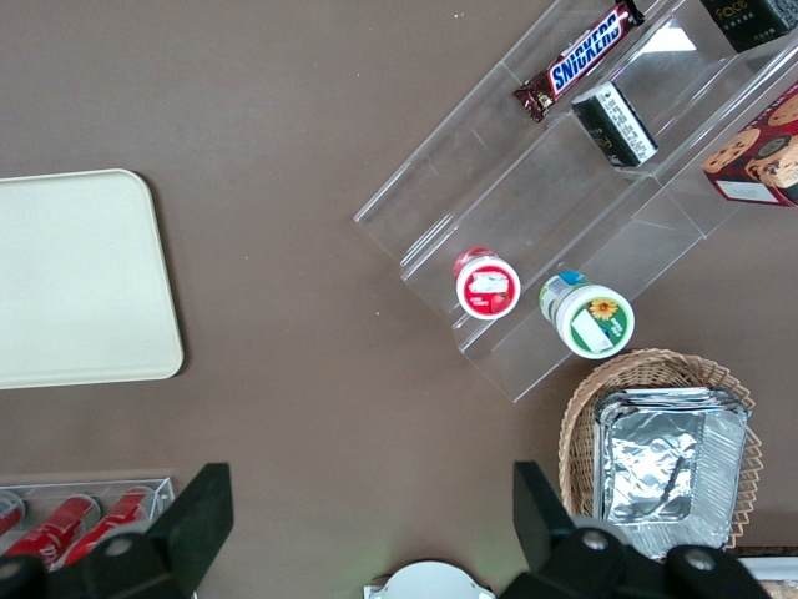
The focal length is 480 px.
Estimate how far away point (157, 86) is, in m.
0.544
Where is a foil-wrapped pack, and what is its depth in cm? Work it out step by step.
Position in the image: (668, 443)
Opposite edges: (595, 471), (739, 473)
Size in pixels = sqrt((739 - 595)^2 + (473 - 471)^2) = 144 px
True size: about 16.7 cm
Distance from the camera = focal length * true size / size in pixels = 480 * 16.7 / 144 = 55.7 cm
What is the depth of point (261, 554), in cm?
70.2
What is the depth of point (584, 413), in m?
0.618
